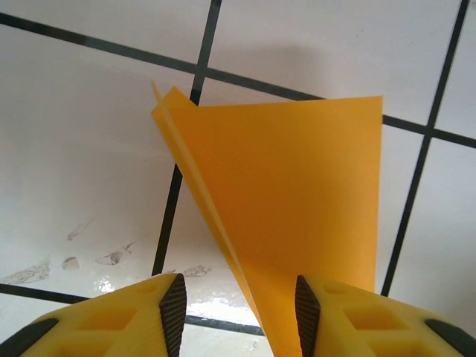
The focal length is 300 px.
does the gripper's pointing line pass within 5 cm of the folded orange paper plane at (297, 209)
Yes
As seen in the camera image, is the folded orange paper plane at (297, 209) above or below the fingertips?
Above
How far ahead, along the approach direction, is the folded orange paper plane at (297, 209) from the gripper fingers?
30 mm
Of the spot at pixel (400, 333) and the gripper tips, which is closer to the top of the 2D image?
The gripper tips
